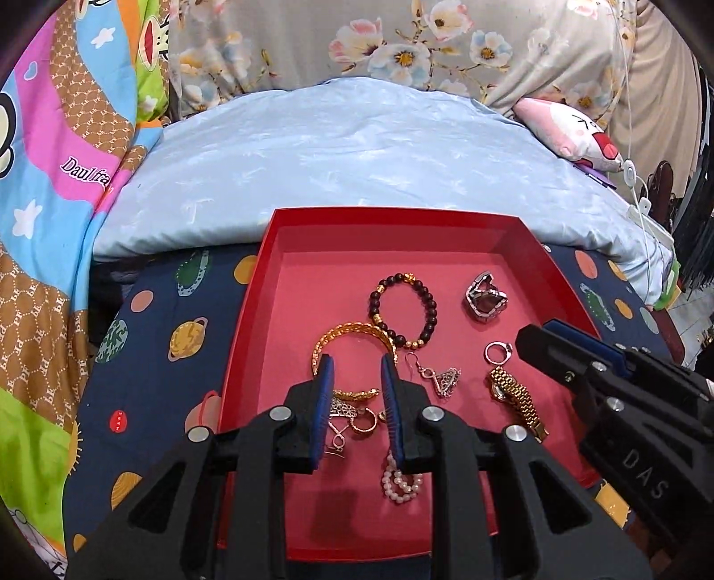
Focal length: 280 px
The depth of the light blue quilt located at 357,156 exceeds that of the gold watch located at 516,402 by 19.9 cm.
In this image, the depth of the red tray located at 250,321 is roughly 15.8 cm.
The camera's distance to the silver watch located at 485,300 comes out to 20.6 cm.
